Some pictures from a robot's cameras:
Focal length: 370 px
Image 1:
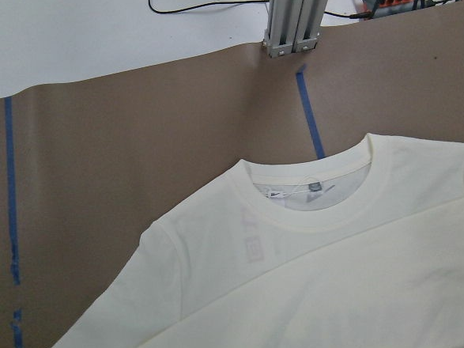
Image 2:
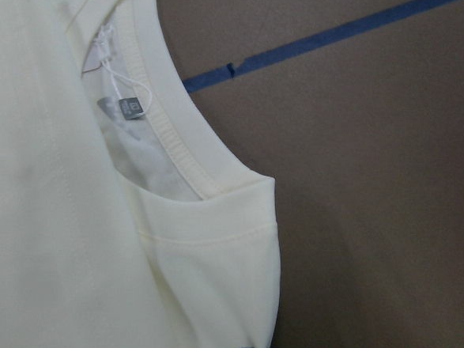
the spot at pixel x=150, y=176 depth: 21 cm.
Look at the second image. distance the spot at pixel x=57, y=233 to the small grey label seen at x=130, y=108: 8 cm.
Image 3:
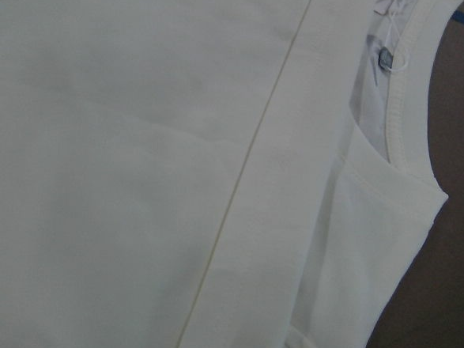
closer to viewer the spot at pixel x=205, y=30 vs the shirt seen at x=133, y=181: The shirt seen at x=133, y=181.
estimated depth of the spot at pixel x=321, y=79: 24 cm.
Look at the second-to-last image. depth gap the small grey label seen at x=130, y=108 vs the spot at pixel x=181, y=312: 4 cm.
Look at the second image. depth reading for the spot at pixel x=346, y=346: 18 cm.
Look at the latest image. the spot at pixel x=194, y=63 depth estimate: 23 cm.
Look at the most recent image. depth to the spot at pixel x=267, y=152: 22 cm.
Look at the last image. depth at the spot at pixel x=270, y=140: 22 cm.
